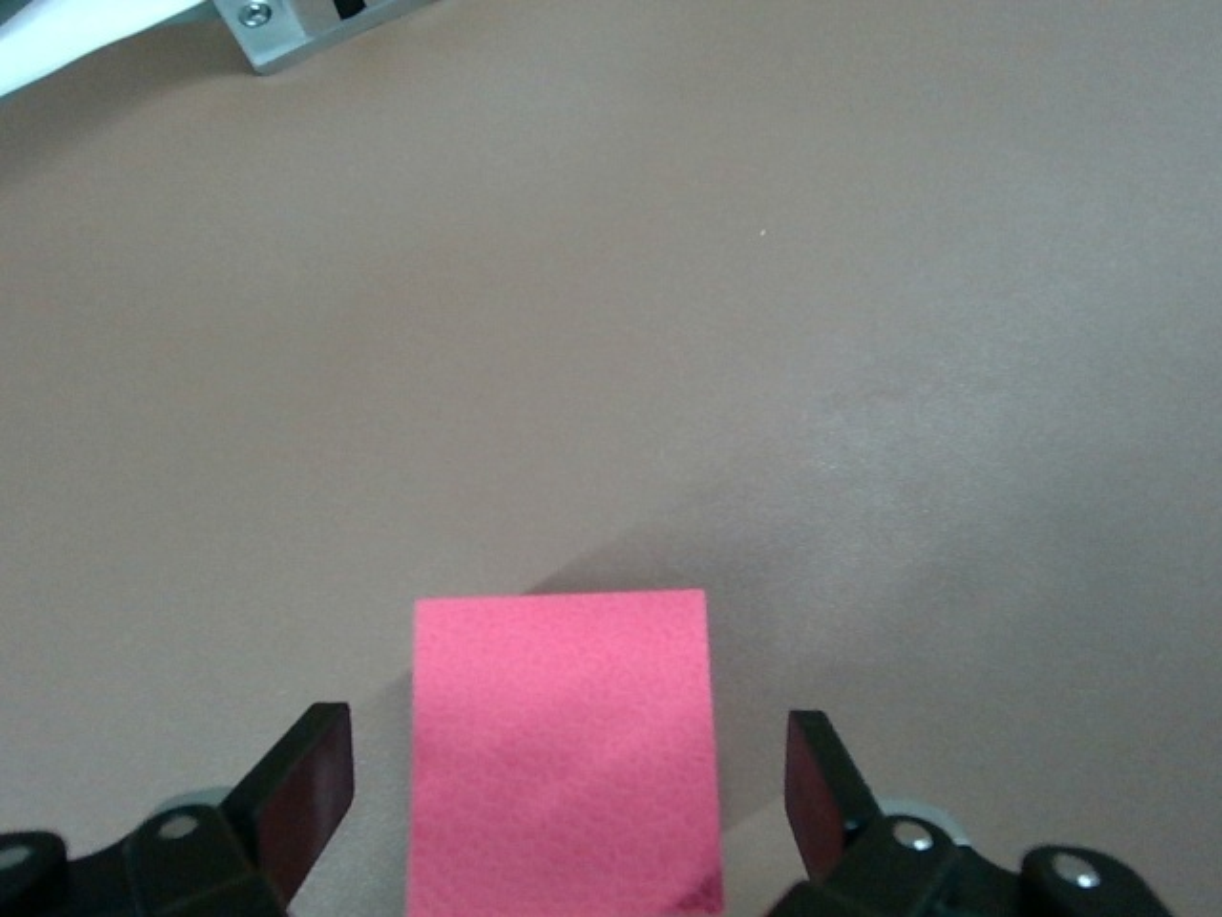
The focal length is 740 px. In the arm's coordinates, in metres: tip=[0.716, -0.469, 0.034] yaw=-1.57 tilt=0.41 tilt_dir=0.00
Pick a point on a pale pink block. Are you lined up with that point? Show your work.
Pale pink block: pixel (566, 755)
Where the gripper would land: (570, 746)
Offset right in the image: about 0.002 m
Offset up in the image: about 0.000 m
Image right, in the arm's axes = (cos(yaw), sin(yaw)) = (cos(-1.57), sin(-1.57)) = (0.001, -1.000)
Image up, in the arm's axes = (-sin(yaw), cos(yaw)) = (1.000, 0.001)
Move = offset right * image right + offset up * image up = 0.002 * (0.001, -1.000) + 0.000 * (1.000, 0.001) = (0.000, -0.002) m
Target = tip + move = (0.716, -0.469) + (0.000, -0.002) = (0.716, -0.471) m
Distance to move = sqrt(0.000^2 + (-0.002)^2) = 0.002 m
Lined up (within 0.02 m)? 0.002 < 0.02, so yes
